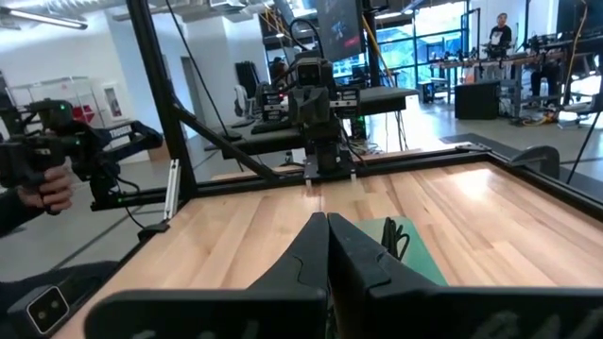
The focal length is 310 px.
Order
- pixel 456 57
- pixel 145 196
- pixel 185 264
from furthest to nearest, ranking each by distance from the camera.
pixel 456 57 > pixel 145 196 > pixel 185 264

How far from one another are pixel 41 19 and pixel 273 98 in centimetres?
552.6

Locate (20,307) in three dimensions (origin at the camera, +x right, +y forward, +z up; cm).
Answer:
(-32.2, 34.7, -15.8)

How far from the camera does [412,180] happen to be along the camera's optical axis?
667 millimetres

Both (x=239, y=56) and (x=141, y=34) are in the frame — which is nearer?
(x=141, y=34)

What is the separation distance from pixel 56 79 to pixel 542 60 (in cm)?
683.7

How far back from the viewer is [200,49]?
16.876 ft

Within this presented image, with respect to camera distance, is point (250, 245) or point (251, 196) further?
point (251, 196)

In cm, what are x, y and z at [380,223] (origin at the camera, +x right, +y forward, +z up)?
(12.8, 50.1, -8.8)

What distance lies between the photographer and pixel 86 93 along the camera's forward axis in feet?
15.39

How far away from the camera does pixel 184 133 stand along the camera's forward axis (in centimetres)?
72.9

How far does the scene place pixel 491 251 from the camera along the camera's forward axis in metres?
0.40

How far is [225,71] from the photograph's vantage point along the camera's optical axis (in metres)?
5.24

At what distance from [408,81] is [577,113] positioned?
220.1 centimetres

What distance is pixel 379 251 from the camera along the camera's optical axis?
0.245 feet

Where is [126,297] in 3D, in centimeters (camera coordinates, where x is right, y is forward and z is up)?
(-2.0, 3.4, -1.4)

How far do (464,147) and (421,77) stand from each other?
4.75m

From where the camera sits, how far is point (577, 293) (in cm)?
3.6

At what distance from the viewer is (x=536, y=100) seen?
4.12 m

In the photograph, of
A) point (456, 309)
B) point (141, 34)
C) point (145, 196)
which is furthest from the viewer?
point (145, 196)

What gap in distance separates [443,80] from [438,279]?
212.79 inches

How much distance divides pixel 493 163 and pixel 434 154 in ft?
0.43

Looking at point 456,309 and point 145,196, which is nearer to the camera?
point 456,309
